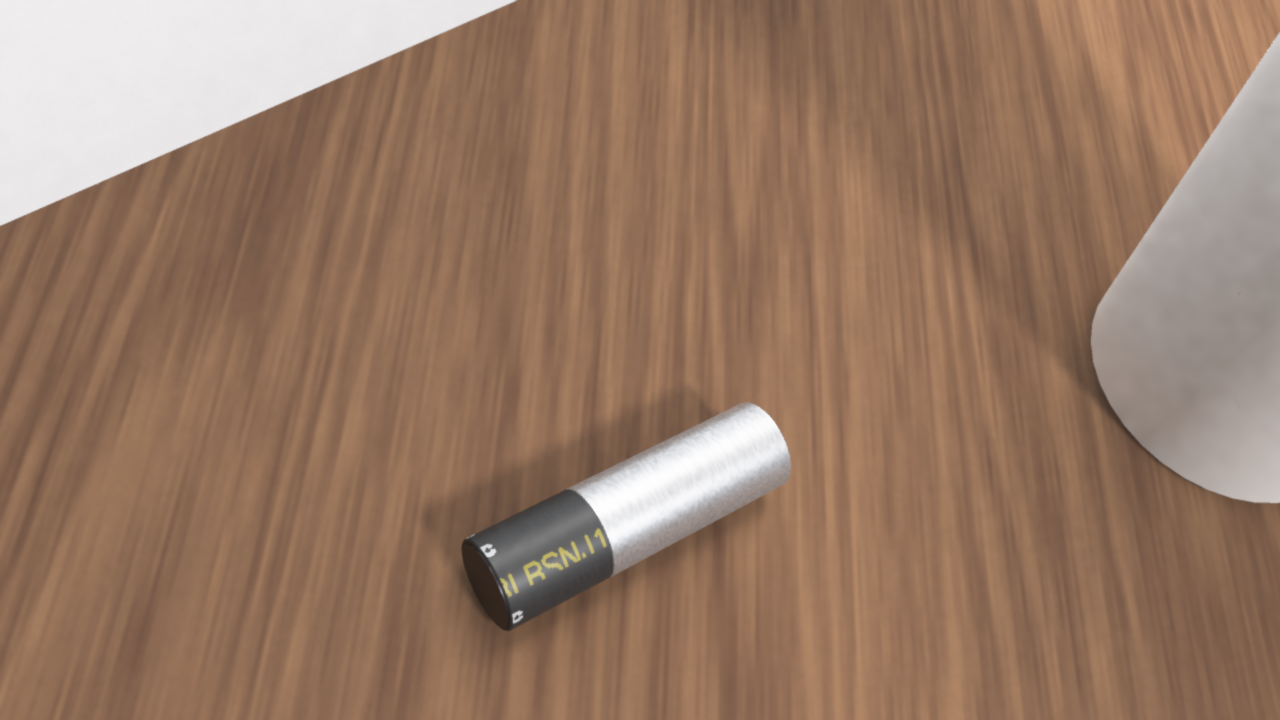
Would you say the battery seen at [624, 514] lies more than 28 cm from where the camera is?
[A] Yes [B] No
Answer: [B] No
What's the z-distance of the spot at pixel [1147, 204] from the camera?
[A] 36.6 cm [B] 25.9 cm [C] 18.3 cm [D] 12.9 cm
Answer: [B] 25.9 cm
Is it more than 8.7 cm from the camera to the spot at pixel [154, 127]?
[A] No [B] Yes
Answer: [B] Yes
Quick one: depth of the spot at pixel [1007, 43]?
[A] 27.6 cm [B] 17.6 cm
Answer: [A] 27.6 cm
